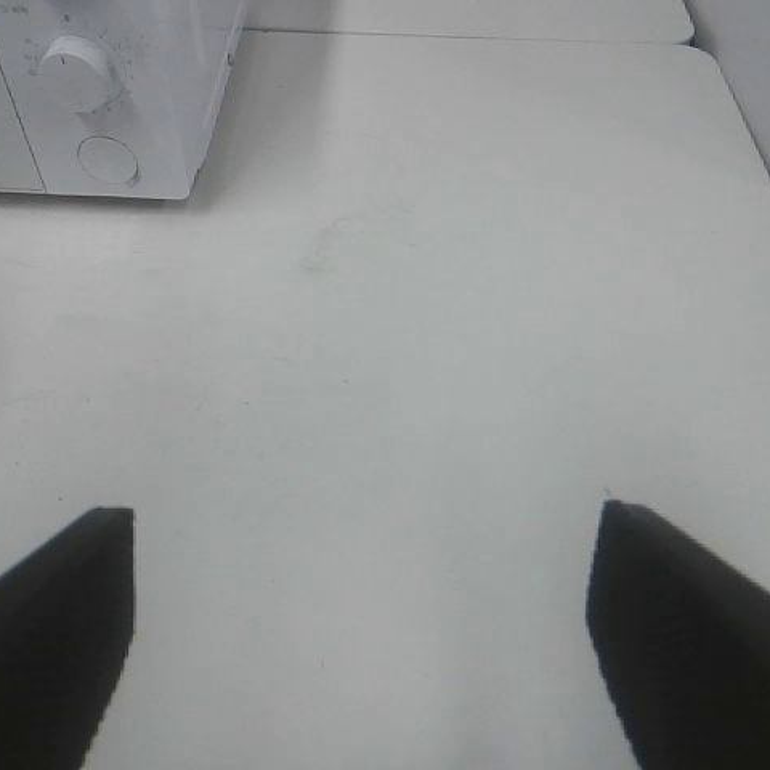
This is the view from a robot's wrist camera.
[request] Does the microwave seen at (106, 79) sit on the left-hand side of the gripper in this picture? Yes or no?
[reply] yes
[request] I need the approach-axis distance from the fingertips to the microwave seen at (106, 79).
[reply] around 0.363 m
